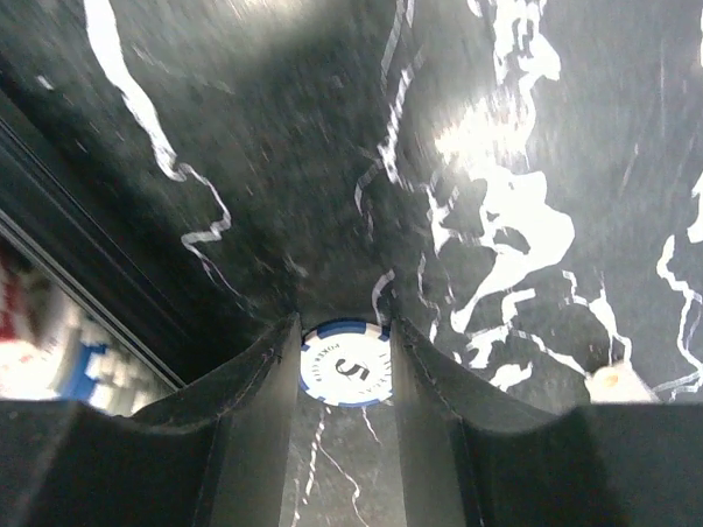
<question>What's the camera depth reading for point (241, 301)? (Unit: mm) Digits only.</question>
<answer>146</answer>
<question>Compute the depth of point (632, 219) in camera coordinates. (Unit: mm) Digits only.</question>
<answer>130</answer>
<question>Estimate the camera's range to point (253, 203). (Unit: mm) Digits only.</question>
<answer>126</answer>
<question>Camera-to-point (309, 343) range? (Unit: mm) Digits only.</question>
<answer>152</answer>
